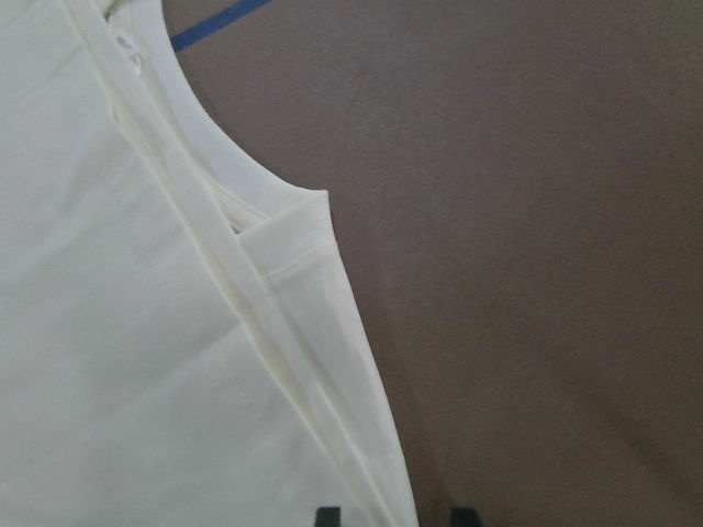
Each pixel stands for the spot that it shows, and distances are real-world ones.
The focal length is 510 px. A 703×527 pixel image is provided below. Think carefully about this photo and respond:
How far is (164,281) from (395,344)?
0.091m

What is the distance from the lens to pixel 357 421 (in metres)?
0.167

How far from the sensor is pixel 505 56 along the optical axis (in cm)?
21.0

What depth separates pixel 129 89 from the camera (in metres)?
0.228

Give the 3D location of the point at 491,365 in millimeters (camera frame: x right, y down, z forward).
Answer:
(46, 34, 167)

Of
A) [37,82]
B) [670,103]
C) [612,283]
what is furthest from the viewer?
[37,82]

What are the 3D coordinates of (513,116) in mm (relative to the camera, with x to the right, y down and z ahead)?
(63, -57, 200)

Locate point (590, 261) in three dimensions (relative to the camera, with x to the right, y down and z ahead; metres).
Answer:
(0.082, 0.000, 0.175)

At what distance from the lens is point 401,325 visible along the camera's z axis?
17.7 centimetres

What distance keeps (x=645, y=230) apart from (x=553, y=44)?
8.7 cm

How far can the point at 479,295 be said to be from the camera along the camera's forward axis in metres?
0.176

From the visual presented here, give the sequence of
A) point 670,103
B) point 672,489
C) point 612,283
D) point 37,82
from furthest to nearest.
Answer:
point 37,82 → point 670,103 → point 612,283 → point 672,489

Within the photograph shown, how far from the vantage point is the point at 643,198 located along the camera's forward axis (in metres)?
0.180

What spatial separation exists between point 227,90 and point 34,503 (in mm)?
177

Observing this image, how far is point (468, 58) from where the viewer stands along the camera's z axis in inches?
8.40

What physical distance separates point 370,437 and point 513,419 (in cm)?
4.6

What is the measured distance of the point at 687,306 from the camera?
0.165 meters

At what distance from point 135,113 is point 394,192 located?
0.121 meters

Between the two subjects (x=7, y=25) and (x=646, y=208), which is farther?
(x=7, y=25)

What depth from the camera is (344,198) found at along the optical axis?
0.651 feet

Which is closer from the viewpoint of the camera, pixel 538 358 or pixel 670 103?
pixel 538 358

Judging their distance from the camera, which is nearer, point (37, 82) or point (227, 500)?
point (227, 500)

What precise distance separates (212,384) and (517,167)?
137mm
